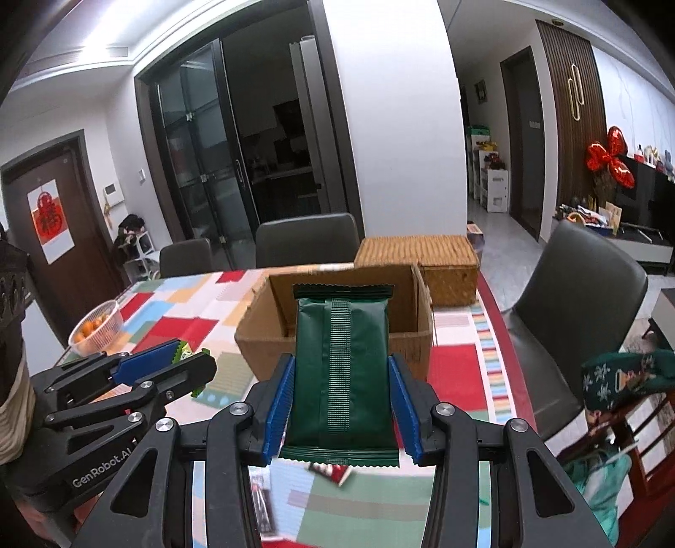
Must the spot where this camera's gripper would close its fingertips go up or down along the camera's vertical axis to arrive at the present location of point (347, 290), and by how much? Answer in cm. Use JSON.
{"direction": "up", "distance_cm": 3.6}

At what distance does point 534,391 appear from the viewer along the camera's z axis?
50.9 centimetres

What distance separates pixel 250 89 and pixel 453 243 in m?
3.837

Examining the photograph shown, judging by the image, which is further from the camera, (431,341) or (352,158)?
(352,158)

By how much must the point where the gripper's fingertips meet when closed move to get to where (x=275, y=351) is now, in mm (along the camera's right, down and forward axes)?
(-78, 35, 160)

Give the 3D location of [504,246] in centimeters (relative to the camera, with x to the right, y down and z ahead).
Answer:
(161.5, -43.2, 219.4)

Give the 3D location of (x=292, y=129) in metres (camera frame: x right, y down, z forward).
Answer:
(-0.683, -2.222, 3.055)

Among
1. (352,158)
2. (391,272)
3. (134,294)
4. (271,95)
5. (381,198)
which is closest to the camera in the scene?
(391,272)

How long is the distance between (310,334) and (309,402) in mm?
32

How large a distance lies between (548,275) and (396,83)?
3.637 ft

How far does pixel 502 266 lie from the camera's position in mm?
1919

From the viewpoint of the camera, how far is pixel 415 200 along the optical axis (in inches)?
51.59

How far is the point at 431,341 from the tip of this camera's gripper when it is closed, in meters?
0.157

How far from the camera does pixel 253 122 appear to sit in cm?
301.5

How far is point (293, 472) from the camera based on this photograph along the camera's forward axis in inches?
10.77

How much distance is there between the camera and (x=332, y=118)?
45.30 inches

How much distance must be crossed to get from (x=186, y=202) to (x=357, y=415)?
7.111 ft

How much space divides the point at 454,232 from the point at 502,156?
2.519 metres

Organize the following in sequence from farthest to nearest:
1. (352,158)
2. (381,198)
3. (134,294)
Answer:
(381,198) → (352,158) → (134,294)

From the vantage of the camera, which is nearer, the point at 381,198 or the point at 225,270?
the point at 381,198

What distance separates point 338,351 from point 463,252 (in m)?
0.469

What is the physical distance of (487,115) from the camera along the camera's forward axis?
2.752 meters

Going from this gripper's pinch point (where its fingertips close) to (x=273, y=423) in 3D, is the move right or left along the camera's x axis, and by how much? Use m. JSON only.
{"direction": "left", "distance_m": 0.022}

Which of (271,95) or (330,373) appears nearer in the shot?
(330,373)

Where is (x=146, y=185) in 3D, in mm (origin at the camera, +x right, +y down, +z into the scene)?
(-1588, -857, 1548)

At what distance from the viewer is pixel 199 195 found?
5.459ft

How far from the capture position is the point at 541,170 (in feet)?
6.554
